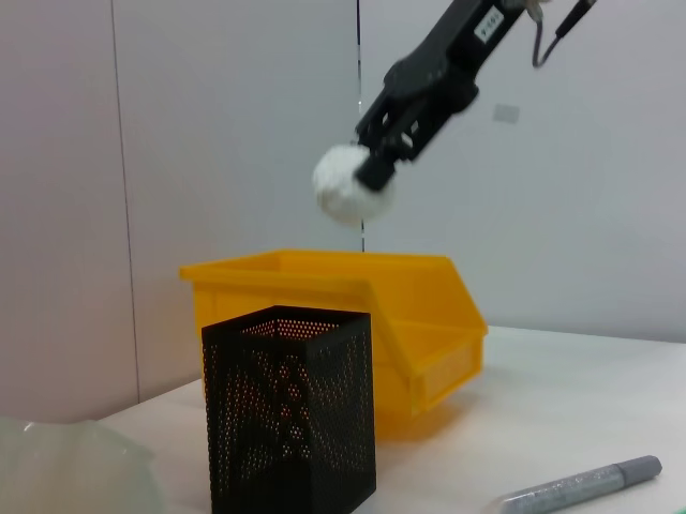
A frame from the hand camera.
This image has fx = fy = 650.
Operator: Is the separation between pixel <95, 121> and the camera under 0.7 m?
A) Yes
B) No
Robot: A)
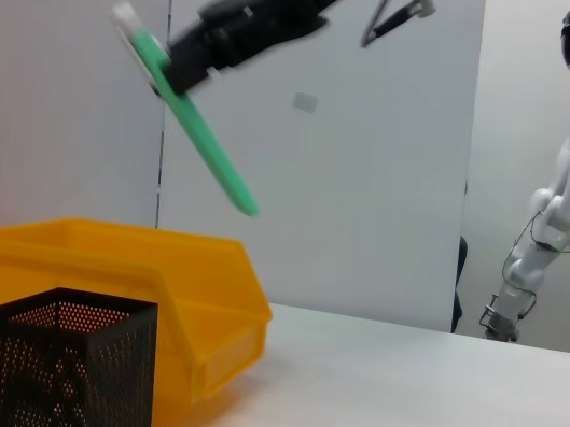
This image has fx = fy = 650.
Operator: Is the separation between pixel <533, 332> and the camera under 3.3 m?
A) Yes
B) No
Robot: A)
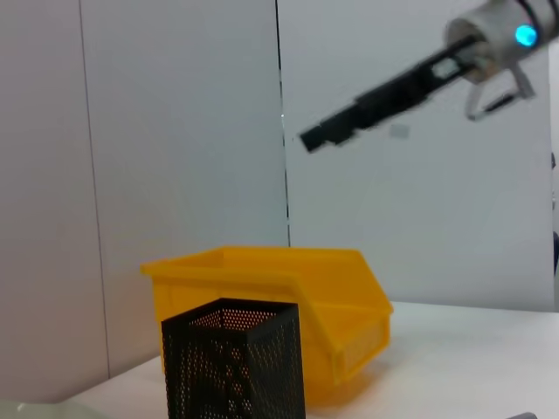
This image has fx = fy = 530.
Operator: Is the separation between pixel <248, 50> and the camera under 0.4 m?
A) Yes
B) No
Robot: B)
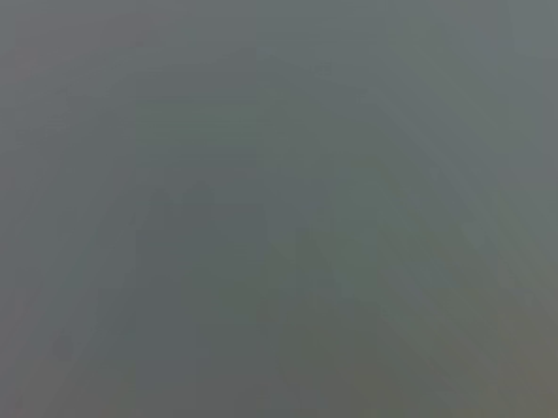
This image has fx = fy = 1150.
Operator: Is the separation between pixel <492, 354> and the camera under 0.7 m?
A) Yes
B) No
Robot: A)
